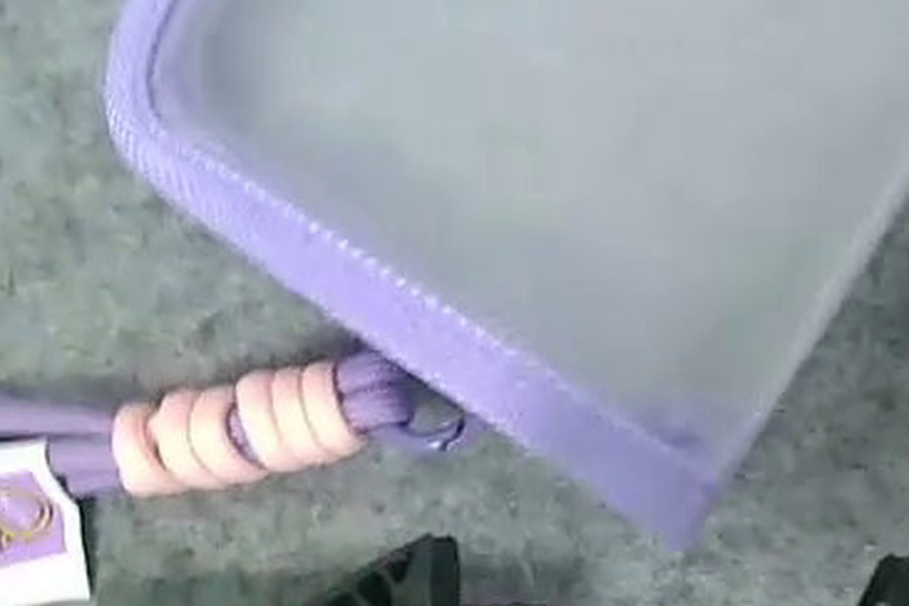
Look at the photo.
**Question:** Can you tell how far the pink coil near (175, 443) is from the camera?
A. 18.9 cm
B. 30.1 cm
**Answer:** A

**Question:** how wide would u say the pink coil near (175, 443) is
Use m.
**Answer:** 0.017 m

